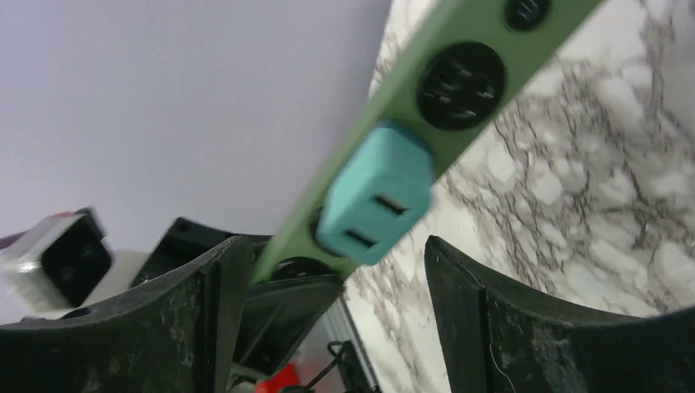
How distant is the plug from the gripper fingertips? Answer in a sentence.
From the fingertips, the distance to the plug comes to 3 centimetres.
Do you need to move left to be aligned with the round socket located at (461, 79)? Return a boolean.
false
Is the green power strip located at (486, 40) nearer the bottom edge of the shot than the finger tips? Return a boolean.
False.
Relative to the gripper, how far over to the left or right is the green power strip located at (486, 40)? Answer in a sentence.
Centering the tool tip on the green power strip calls for a sideways translation of 5 centimetres right.
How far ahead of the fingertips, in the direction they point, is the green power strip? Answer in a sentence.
Along where the gripper points, the separation between its tips and the green power strip is 4 centimetres.
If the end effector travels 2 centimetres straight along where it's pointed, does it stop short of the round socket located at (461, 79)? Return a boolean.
true
